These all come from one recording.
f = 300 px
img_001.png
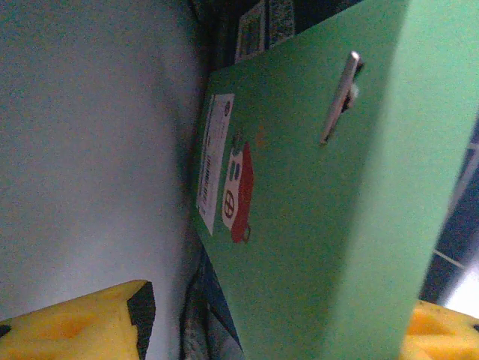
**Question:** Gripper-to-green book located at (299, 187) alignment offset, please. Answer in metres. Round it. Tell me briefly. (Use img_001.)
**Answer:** Adjust 0.01 meters right and 0.04 meters up.

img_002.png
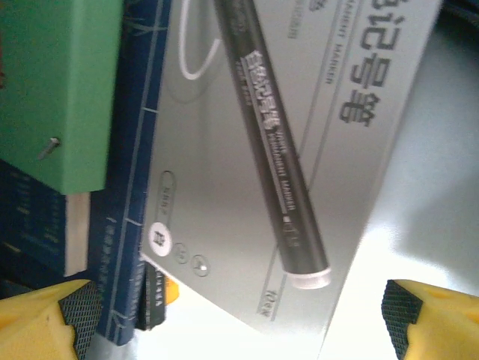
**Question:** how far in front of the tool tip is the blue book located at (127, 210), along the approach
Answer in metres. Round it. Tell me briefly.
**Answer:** I'd say 0.05 meters.

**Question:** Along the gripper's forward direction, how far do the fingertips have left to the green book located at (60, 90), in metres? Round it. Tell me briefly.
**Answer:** 0.04 meters forward.

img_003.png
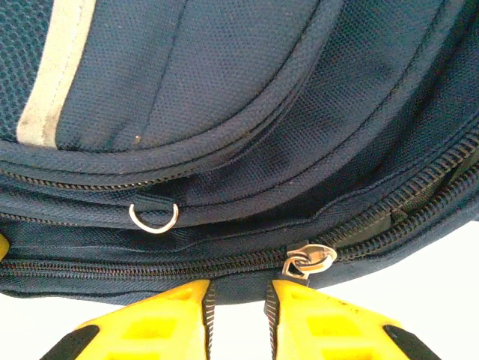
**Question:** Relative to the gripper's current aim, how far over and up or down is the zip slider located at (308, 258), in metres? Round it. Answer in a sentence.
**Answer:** Move 0.02 meters right and 0.01 meters up to align with the zip slider located at (308, 258).

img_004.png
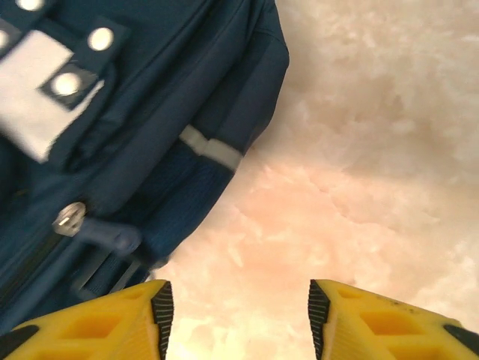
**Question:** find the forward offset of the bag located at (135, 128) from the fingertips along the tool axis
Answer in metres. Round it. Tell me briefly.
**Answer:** Around 0.09 meters to go.

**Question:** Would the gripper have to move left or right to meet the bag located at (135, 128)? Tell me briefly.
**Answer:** Left, that's it.

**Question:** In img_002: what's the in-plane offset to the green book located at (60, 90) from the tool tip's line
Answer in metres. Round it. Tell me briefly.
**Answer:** 0.07 meters left and 0.06 meters up should do it.

